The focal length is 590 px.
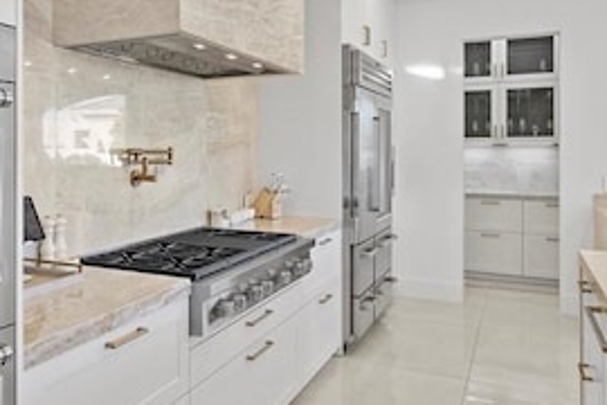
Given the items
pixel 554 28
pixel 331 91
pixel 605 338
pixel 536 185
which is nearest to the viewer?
pixel 605 338

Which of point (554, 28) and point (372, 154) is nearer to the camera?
point (372, 154)

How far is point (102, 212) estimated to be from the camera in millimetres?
2446

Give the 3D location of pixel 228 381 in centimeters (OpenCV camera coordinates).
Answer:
(-31, 67, 232)

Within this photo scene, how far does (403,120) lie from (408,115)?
56 millimetres

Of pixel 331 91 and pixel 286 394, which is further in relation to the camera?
pixel 331 91

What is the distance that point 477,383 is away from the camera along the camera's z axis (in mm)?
3667

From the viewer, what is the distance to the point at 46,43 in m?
2.07

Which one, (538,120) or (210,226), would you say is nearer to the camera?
(210,226)

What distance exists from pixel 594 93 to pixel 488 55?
106 cm

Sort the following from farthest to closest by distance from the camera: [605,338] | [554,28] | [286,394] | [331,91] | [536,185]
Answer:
[536,185], [554,28], [331,91], [286,394], [605,338]

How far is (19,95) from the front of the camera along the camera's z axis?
120cm

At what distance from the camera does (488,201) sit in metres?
6.20

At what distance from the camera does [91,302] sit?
1631mm

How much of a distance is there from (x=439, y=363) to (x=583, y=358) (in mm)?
1376

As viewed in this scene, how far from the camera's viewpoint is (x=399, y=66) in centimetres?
554

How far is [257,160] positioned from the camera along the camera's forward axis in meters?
4.04

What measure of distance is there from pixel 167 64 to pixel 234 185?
3.79 ft

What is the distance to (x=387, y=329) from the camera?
4616 millimetres

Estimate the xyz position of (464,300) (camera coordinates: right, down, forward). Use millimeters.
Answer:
(1328, 809, 5548)

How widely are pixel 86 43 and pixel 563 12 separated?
14.3 ft

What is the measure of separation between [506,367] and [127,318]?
9.65ft

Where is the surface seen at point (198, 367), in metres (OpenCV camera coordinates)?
(-0.38, 0.56, 2.09)
